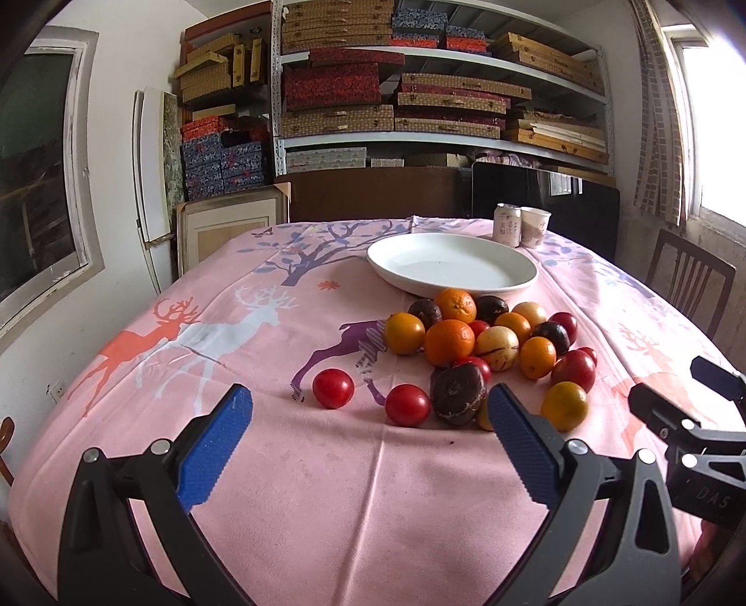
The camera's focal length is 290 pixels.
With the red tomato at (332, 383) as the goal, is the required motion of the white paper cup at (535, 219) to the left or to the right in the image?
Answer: Left
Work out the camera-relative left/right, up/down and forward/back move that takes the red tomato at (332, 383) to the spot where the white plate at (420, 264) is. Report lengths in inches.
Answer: Right 4.3 in, up 4.9 in, forward 9.9 in
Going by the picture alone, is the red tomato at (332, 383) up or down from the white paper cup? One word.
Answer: Down
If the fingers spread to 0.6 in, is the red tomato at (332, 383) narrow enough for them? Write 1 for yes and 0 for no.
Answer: 0
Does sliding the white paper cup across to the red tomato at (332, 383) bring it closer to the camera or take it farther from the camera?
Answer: Closer
